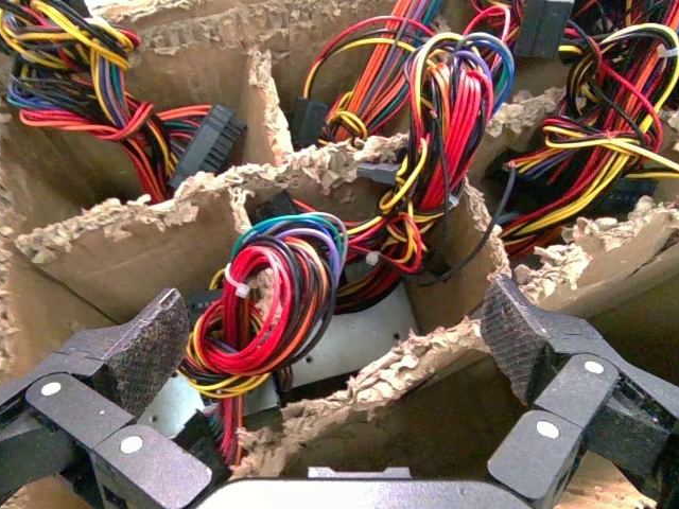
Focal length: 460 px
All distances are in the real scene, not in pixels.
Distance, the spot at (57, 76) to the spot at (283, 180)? The distance is about 0.105 m.
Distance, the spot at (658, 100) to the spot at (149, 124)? The distance is about 0.221 m.
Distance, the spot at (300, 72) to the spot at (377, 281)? The distance is about 0.122 m.
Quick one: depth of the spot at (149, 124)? Around 0.214 m.
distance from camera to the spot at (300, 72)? The camera is 0.254 m from the spot at (300, 72).
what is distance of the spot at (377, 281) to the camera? Its depth is about 0.241 m.
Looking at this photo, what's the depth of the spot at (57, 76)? The spot at (57, 76) sits about 0.184 m away.
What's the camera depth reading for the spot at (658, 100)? Somewhere near 0.201 m.
